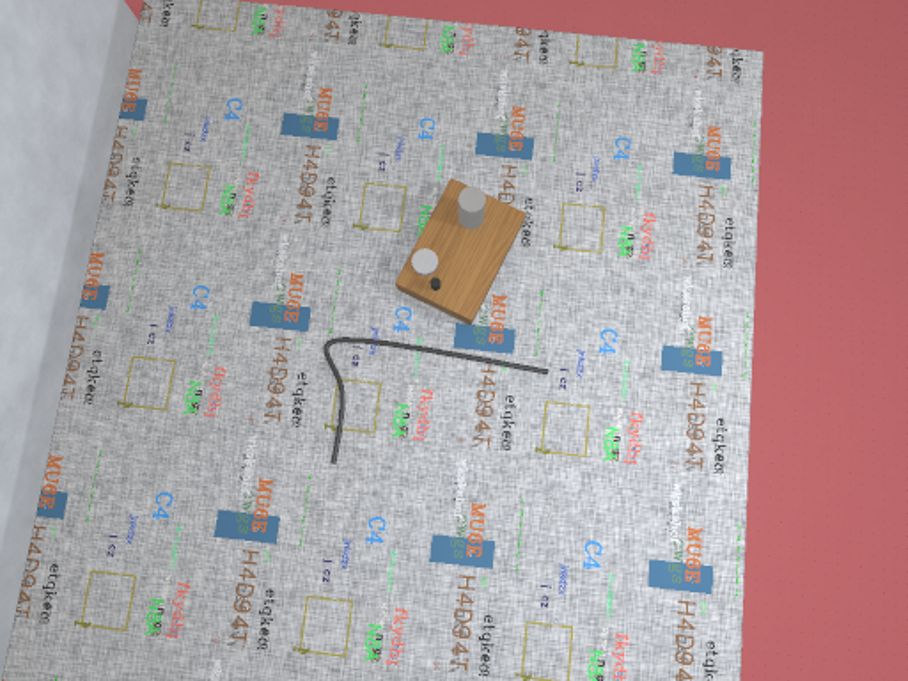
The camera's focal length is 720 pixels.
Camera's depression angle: 80 degrees
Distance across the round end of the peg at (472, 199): 3 cm
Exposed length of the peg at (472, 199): 6 cm
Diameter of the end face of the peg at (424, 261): 3 cm
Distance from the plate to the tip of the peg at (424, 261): 1 cm
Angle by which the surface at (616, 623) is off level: 0 degrees
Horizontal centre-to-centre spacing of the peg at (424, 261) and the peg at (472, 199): 8 cm
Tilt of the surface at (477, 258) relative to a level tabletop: 0 degrees
